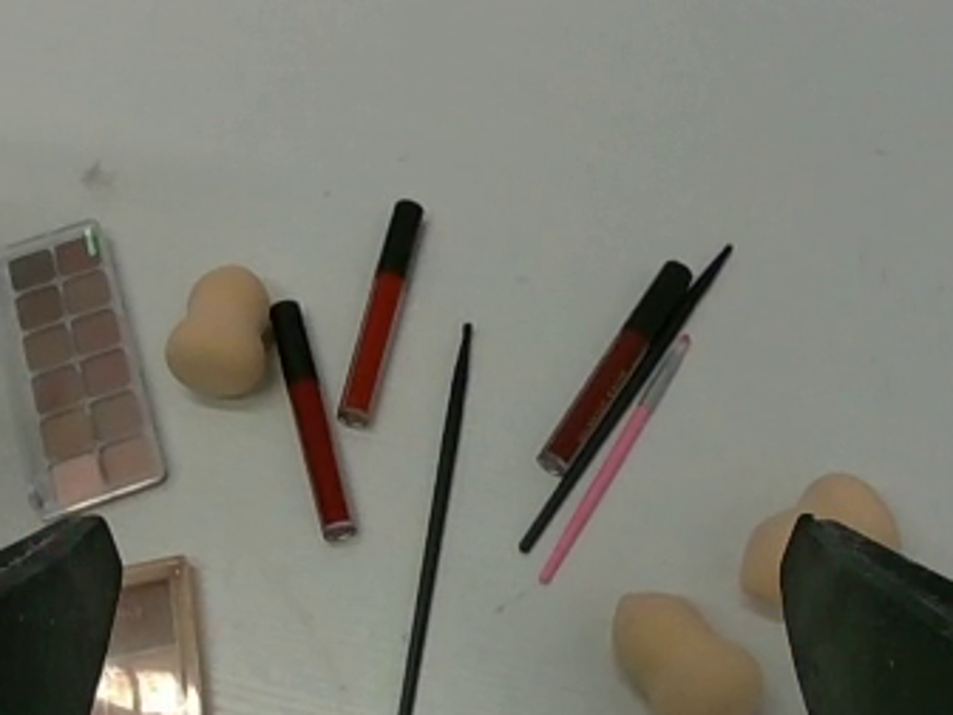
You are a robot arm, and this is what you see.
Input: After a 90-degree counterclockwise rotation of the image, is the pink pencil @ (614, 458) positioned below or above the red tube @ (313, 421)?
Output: above
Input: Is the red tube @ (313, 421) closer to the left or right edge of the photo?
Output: left
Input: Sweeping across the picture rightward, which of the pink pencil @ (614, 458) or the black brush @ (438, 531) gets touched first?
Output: the black brush
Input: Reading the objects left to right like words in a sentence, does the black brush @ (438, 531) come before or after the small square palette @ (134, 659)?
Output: after
